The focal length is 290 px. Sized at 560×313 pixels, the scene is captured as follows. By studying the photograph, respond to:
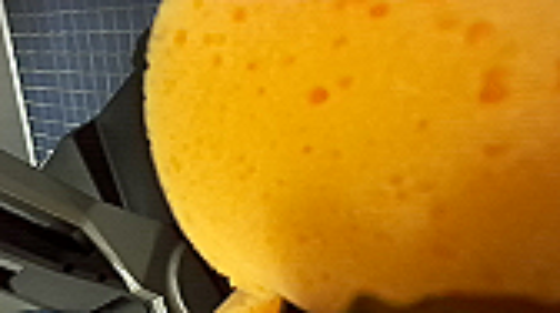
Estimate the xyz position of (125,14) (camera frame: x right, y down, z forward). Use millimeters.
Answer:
(-352, -346, 693)

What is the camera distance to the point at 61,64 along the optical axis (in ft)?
2.72

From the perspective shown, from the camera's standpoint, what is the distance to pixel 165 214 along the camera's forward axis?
1.349 feet

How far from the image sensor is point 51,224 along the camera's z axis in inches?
10.85

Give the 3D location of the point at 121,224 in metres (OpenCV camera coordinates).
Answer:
(-0.152, 0.066, 0.294)

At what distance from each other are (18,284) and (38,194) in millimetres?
99

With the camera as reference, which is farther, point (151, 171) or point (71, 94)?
point (71, 94)

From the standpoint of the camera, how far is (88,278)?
0.862 feet

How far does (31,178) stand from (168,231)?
13.3cm

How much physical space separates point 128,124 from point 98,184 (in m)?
0.11

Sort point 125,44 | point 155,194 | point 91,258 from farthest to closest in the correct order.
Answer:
point 125,44
point 155,194
point 91,258

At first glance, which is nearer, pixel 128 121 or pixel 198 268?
pixel 198 268

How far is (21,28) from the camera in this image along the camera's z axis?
0.85 meters

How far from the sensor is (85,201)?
288 millimetres

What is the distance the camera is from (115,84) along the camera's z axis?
0.77 metres

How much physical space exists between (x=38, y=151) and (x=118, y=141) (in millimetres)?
745

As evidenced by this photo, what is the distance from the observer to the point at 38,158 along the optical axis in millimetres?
1001
